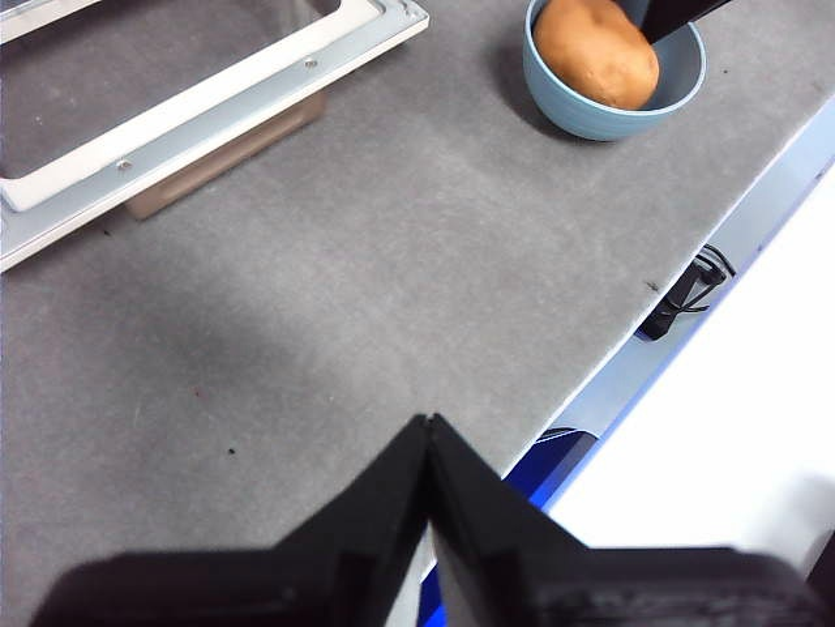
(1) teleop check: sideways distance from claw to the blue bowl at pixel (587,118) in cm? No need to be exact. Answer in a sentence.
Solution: With respect to the gripper tips, the lateral displacement of the blue bowl at pixel (587,118) is 10 centimeters to the right.
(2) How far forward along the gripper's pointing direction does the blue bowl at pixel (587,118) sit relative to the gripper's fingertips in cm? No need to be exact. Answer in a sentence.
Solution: Ignoring sideways offset, the blue bowl at pixel (587,118) is ahead of the fingertips along the gripper's axis by 29 centimeters.
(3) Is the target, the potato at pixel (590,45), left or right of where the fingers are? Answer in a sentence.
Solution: The lateral correction needed for the potato at pixel (590,45) is to the right.
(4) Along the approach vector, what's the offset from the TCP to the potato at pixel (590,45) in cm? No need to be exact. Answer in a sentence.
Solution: The remaining forward travel before the fingers are even with the potato at pixel (590,45) is 31 centimeters.
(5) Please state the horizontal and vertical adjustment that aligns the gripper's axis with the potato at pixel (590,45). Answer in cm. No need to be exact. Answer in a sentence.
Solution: Move the gripper 10 centimeters to the right and 10 centimeters up.
